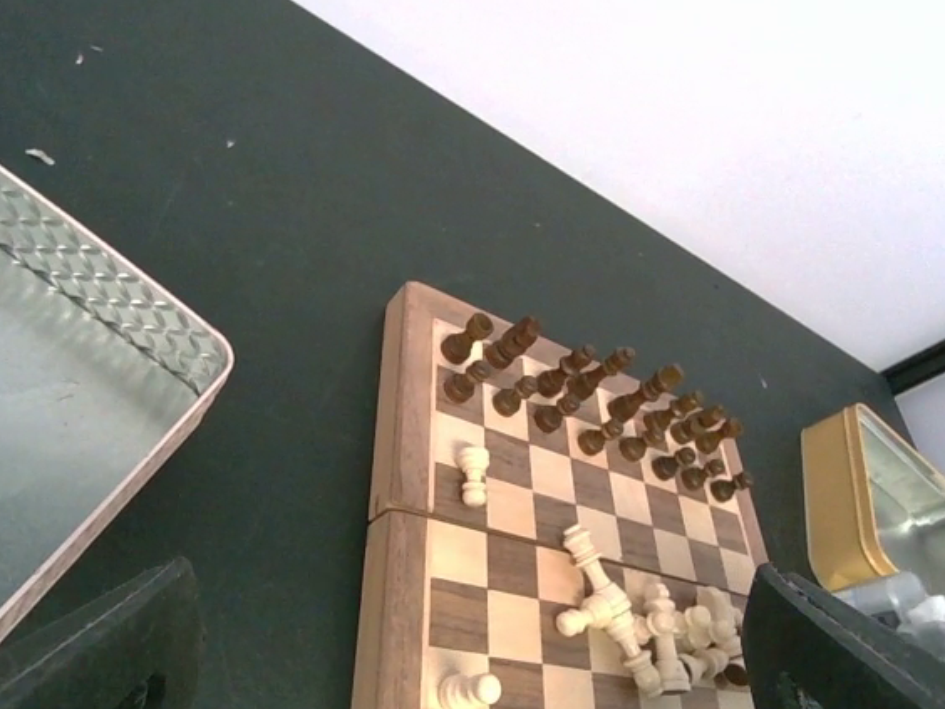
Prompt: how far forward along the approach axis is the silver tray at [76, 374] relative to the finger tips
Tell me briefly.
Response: 170 mm.

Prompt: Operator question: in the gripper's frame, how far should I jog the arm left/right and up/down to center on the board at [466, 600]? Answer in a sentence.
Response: The alignment correction needed for the board at [466, 600] in gripper coordinates is 5 mm to the left and 146 mm down.

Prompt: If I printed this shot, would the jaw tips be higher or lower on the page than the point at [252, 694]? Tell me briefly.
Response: In the shot, the jaw tips appear higher than the point at [252, 694].

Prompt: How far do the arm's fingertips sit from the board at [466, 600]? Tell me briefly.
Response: 211 mm.

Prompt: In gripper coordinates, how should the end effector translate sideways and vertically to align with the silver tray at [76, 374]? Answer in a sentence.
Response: The sideways and vertical offset from the gripper's axis to the silver tray at [76, 374] is 167 mm to the left and 43 mm down.

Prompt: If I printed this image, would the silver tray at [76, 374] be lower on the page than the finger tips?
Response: No.

